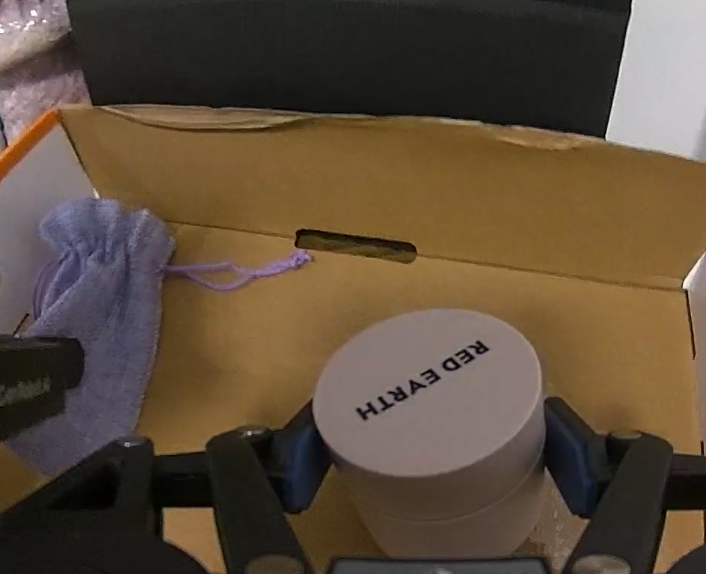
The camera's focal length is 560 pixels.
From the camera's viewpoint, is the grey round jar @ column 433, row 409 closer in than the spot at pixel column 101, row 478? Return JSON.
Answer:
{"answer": false}
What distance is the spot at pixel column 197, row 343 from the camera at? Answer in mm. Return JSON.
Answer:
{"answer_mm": 233}
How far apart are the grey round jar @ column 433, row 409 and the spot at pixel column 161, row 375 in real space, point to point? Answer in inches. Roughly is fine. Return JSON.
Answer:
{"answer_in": 6}
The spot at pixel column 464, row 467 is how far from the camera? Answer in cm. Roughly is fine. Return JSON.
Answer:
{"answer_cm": 10}
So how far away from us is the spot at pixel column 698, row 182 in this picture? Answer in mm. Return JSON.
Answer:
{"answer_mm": 177}
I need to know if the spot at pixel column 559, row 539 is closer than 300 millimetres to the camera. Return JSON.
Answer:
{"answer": true}
